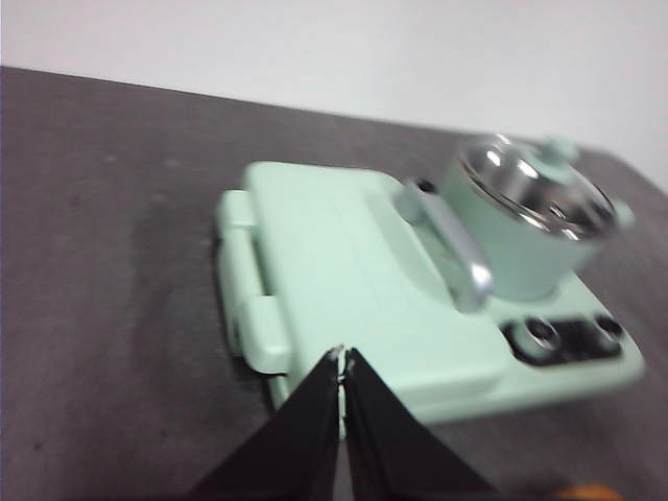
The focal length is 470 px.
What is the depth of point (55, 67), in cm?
62.6
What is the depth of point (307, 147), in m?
0.677
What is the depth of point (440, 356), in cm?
32.4
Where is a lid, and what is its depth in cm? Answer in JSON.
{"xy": [529, 180], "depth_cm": 44.2}
